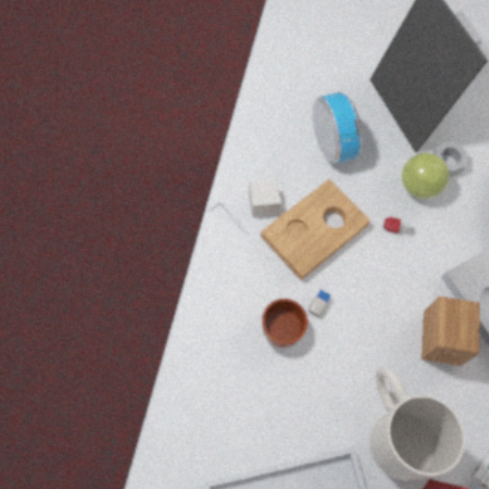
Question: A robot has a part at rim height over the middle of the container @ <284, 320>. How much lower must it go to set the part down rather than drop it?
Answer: 2.7 cm

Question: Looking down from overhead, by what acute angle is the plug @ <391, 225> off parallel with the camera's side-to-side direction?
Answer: 15°

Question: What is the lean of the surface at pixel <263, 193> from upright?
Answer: 90°

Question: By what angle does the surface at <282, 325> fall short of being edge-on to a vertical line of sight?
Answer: 90°

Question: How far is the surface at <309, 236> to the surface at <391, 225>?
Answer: 10.2 cm

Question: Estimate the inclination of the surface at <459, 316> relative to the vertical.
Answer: 90°

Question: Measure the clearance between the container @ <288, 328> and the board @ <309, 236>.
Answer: 3.6 cm

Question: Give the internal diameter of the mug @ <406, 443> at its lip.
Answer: 6.8 cm

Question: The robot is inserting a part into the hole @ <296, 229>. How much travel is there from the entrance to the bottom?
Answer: 0.6 cm

